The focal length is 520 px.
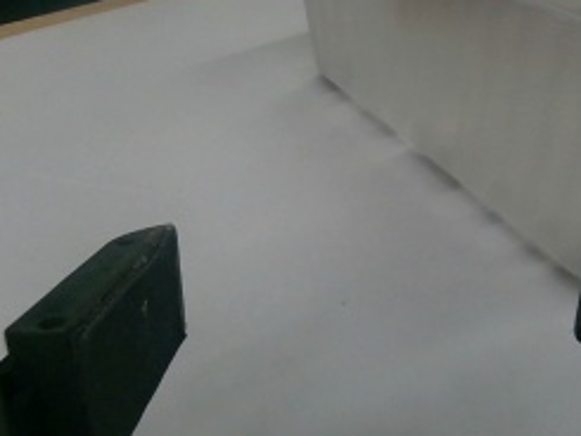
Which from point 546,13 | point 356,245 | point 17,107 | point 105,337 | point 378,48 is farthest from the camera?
point 17,107

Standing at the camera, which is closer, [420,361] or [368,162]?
[420,361]

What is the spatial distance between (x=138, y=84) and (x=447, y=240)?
21.6cm

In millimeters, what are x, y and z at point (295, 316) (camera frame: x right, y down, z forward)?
(2, 35, 184)

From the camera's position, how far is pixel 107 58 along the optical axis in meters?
0.35

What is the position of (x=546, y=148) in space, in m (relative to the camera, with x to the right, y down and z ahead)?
(0.084, -0.023, 0.162)

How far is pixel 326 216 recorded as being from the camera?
0.720 ft

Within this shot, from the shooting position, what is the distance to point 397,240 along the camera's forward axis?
8.08 inches

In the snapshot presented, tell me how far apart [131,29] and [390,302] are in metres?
0.30

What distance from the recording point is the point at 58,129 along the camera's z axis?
0.962 ft

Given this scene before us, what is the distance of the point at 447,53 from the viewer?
0.19 m

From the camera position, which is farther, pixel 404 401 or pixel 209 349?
pixel 209 349

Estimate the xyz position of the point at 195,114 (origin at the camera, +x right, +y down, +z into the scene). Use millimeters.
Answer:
(-52, -57, 290)

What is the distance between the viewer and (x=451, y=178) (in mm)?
228

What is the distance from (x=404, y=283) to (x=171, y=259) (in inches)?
4.40

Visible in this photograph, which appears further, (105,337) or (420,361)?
(420,361)

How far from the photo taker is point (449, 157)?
0.714ft

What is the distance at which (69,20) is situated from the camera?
1.356 ft

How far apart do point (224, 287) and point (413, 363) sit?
7.6cm

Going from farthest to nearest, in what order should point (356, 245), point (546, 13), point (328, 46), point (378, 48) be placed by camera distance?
point (328, 46), point (378, 48), point (356, 245), point (546, 13)

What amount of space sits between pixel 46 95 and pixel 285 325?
231 mm

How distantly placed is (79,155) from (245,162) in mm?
88

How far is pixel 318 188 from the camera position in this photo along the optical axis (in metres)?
0.23
